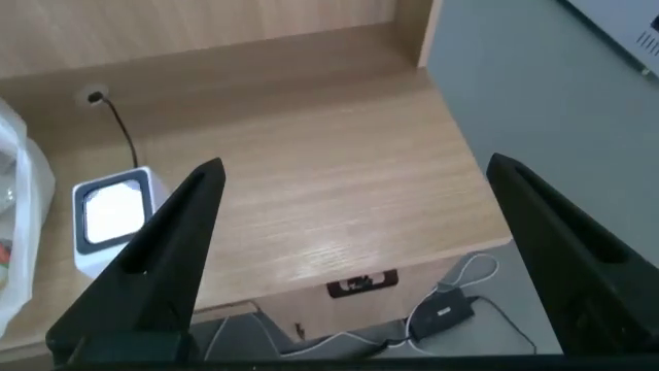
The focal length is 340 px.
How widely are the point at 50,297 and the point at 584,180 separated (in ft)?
5.99

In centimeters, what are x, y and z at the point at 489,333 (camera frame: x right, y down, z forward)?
(55.0, 50.5, 113.1)

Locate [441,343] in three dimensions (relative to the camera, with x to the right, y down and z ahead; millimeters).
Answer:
(379, 531, 1115)

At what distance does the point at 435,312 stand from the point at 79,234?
1.05 meters

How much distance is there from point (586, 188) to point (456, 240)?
1.37 metres

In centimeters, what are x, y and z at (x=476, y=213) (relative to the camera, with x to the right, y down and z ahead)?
(21.5, 4.2, 48.4)

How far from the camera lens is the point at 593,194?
1437 mm

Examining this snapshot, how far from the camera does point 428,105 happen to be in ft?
1.92

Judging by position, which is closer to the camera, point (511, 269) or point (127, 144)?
point (127, 144)

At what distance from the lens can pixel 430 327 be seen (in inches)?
43.75

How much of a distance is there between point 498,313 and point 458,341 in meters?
0.18

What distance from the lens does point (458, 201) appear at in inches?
19.50

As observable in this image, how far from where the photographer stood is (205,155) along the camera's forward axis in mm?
533

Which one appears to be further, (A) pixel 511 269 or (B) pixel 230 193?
(A) pixel 511 269

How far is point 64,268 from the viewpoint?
443mm

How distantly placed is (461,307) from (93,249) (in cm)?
110.3

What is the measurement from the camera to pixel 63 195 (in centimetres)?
50.0

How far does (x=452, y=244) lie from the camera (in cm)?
46.2

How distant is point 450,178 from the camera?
514 mm

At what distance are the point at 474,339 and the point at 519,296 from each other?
23.7 cm
